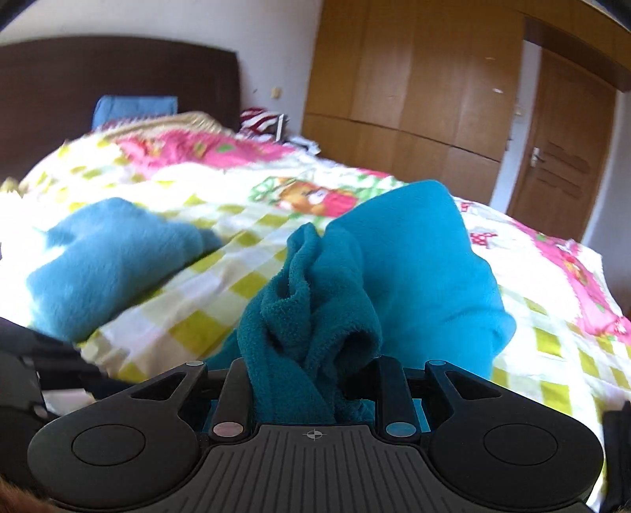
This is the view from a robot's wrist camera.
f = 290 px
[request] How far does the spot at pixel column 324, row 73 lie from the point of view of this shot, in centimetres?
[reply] Roughly 199.5 centimetres from the viewpoint.
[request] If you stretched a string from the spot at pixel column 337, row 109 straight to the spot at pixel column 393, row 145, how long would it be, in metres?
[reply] Estimated: 0.538 metres.
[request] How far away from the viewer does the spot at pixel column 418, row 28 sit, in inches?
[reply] It's 59.7 inches away.
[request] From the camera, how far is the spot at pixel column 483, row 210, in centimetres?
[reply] Roughly 100.8 centimetres from the viewpoint.
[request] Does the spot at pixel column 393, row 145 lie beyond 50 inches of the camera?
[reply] yes
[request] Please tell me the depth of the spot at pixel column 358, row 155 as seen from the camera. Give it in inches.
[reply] Somewhere near 85.9 inches.
